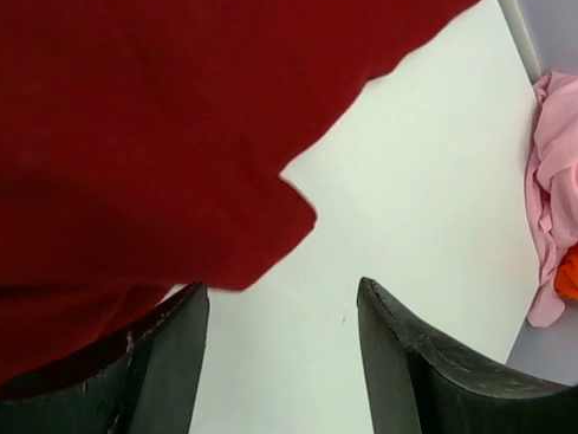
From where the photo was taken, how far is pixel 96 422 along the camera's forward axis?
0.069 meters

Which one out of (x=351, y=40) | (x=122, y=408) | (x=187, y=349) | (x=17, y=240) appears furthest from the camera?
(x=351, y=40)

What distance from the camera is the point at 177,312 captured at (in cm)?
11.4

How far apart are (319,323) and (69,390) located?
0.695 ft

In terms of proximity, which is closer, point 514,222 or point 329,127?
point 329,127

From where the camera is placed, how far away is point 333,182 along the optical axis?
0.264m

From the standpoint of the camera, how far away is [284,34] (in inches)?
8.60

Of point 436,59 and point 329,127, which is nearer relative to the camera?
point 329,127

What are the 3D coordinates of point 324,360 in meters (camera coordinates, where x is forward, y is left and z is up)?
(0.276, -0.021, -0.085)

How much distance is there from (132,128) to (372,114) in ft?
0.485

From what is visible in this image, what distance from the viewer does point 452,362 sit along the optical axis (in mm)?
81

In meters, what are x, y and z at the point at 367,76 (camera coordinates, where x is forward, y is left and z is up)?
(0.260, -0.043, 0.078)

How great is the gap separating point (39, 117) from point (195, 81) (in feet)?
0.203

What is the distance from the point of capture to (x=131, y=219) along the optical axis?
0.598 ft

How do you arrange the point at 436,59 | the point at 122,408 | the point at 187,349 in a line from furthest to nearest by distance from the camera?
the point at 436,59 > the point at 187,349 > the point at 122,408

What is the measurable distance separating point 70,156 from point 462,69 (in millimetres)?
270

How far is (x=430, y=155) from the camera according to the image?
1.040ft

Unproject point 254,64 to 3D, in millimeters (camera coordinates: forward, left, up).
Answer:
(211, 15, 68)

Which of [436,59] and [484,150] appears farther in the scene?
[484,150]

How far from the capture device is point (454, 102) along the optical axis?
328 millimetres

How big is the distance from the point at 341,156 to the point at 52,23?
6.09 inches

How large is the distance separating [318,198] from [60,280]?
0.139 meters

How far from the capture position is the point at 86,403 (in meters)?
0.066
